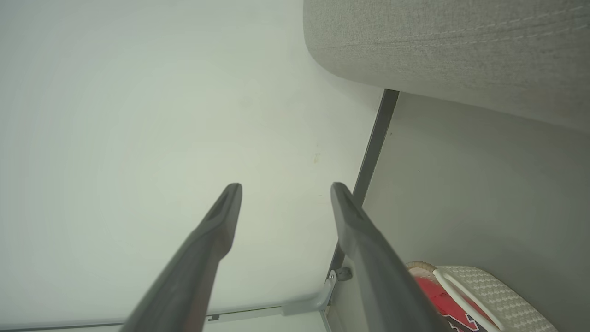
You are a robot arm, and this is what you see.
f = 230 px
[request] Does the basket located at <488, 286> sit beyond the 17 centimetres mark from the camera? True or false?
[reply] True
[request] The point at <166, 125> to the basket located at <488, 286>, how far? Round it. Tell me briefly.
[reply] Around 71 centimetres.
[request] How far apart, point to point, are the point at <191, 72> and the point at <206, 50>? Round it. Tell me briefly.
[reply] Roughly 6 centimetres in a straight line.
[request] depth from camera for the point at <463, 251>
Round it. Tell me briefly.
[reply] Around 45 centimetres.
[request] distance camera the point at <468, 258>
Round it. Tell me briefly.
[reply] About 44 centimetres from the camera.
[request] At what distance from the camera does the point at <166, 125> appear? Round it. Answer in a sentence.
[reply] The depth is 52 centimetres.
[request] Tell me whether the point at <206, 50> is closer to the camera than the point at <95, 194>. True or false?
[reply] True
